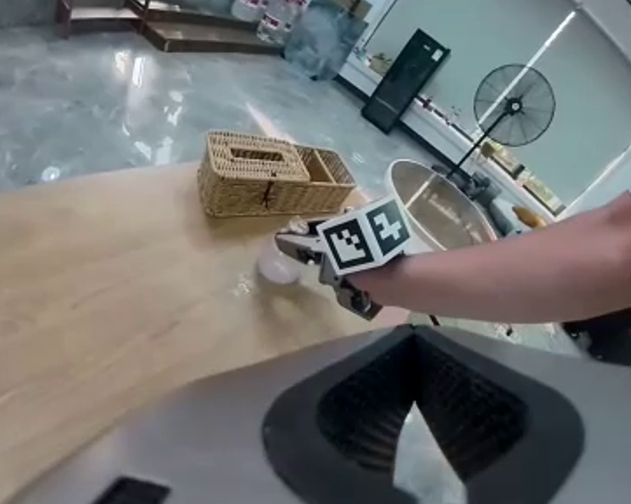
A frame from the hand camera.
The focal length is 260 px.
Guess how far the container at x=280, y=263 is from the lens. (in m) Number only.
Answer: 0.47
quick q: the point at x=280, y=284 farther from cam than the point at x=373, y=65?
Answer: Nope
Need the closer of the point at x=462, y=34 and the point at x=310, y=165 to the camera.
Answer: point at x=310, y=165
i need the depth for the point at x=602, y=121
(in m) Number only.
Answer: 1.66
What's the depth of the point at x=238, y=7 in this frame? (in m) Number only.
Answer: 2.13
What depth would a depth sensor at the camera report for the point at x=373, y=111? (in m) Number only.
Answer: 2.49
